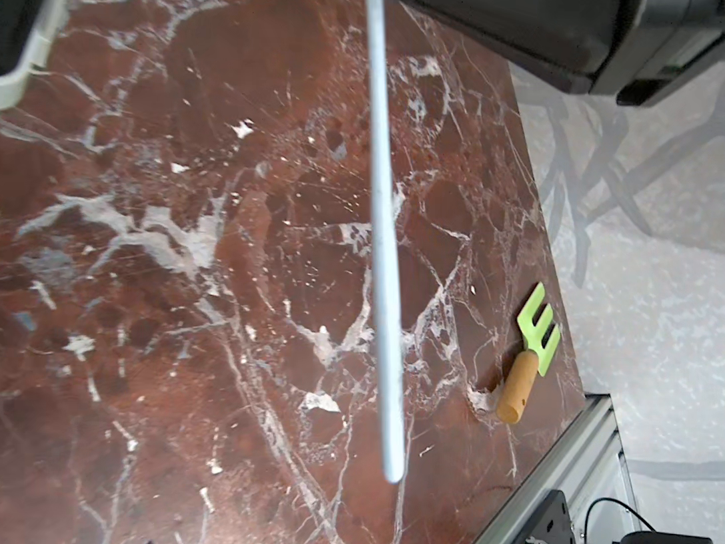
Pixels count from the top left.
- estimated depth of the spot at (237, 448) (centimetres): 22.6
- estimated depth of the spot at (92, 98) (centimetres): 21.5
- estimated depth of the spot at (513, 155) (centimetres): 53.4
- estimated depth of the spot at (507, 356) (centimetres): 43.8
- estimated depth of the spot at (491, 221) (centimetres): 46.8
